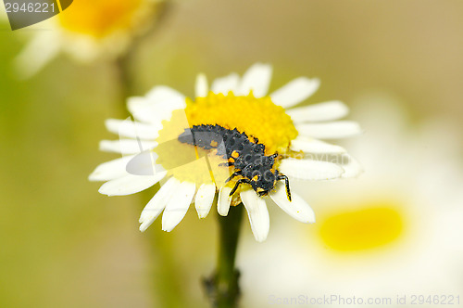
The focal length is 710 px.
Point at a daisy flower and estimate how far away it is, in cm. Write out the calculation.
Position in the image: (227, 148)
Endpoints: (93, 171), (360, 130)
Apparent span = √((360 - 93)² + (171 - 130)²) = 270 px
True span ≈ 2.0 cm
Distance = focal length · true span / apparent span = 710 · 2.0 / 270 = 5.3 cm
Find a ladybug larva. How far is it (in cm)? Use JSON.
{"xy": [239, 156], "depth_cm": 4.9}
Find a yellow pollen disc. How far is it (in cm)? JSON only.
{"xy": [228, 118], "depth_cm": 5.2}
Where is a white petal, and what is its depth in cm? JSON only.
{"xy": [130, 185], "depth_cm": 5.1}
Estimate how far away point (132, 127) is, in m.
0.057
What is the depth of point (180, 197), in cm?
4.9
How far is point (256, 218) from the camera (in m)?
0.048
